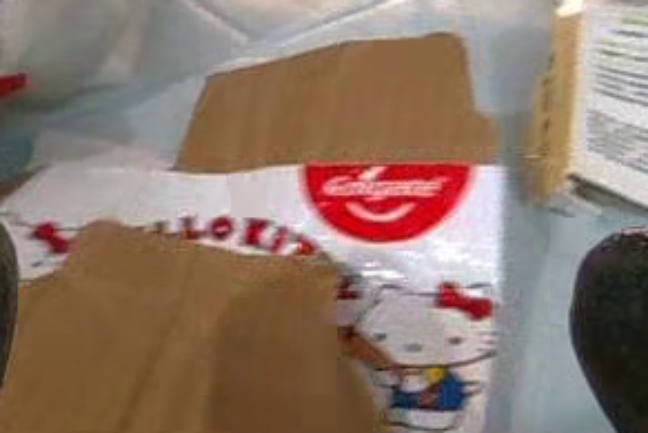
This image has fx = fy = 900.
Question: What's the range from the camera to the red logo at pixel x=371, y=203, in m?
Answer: 0.180 meters

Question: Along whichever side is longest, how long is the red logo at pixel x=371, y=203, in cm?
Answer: 2.8 centimeters

